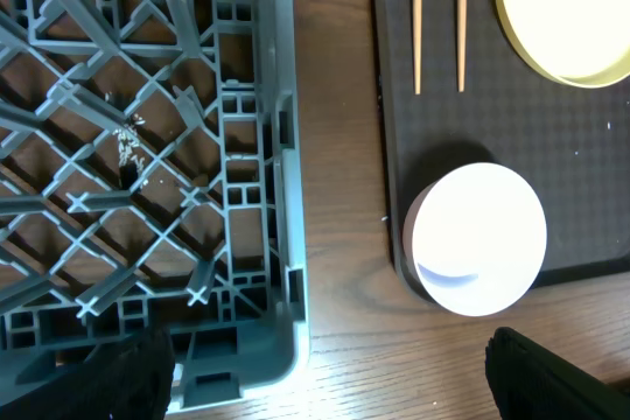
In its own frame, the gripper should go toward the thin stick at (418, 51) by 0.073m to the right and 0.052m up.
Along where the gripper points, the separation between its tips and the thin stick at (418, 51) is 0.276m.
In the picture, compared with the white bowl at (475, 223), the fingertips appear lower.
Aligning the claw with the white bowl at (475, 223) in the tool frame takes 0.128m to the right and 0.086m down.
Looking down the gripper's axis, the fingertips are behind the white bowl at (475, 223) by 0.227m.
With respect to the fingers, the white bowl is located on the right.
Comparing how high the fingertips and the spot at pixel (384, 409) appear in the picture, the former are higher.
